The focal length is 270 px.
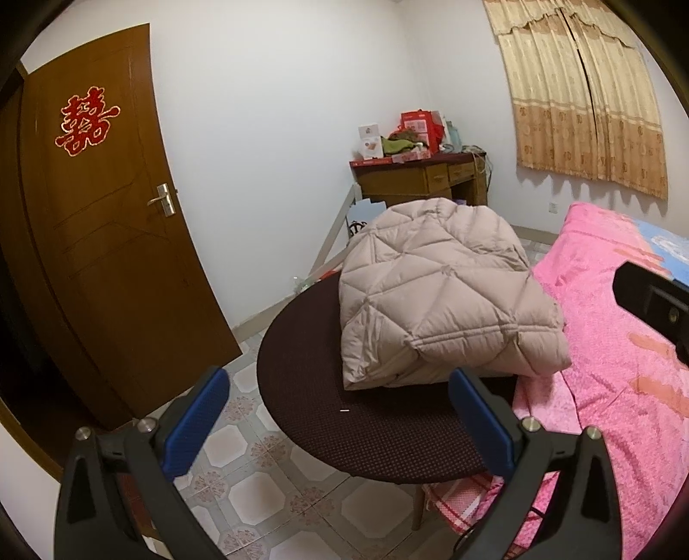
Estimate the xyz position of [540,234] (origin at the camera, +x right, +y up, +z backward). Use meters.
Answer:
(1.716, 0.480, -1.681)

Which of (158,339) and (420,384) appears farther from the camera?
(158,339)

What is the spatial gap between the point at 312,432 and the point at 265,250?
1.340 metres

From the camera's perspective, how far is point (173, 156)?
104.1cm

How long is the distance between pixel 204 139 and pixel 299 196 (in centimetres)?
68.5

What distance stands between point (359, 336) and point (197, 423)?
10.32 inches

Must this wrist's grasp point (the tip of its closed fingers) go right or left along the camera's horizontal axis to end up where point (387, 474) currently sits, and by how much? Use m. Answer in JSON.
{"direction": "right", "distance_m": 0.054}

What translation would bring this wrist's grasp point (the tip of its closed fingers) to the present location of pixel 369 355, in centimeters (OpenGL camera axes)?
(3.9, -4.2, -17.4)

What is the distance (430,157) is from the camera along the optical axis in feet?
4.523

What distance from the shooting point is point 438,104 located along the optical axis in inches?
75.79

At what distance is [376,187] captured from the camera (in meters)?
1.578

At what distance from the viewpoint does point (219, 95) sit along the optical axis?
1.060 m

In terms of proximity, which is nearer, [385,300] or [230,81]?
[385,300]

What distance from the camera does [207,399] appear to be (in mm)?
87

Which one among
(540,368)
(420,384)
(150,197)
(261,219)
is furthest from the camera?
(261,219)

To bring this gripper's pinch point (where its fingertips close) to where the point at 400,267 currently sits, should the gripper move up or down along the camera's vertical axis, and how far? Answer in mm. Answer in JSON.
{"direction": "up", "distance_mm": 66}

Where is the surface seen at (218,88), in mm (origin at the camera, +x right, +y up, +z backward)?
(-674, 1148, -1038)

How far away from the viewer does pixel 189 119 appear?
1016mm

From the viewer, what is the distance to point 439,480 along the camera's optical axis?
20.7cm

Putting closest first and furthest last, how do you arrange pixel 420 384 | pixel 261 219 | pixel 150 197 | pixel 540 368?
1. pixel 540 368
2. pixel 420 384
3. pixel 150 197
4. pixel 261 219

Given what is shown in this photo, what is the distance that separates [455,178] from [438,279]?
1.539 meters

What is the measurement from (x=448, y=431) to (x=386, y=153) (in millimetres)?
1656

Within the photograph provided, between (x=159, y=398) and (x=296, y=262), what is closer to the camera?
(x=159, y=398)

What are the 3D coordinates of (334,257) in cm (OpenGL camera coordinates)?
(-1.4, 23.0, -176.9)

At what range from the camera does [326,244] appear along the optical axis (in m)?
1.744

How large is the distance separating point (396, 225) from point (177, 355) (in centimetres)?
126.7

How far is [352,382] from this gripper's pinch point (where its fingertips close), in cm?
20.4
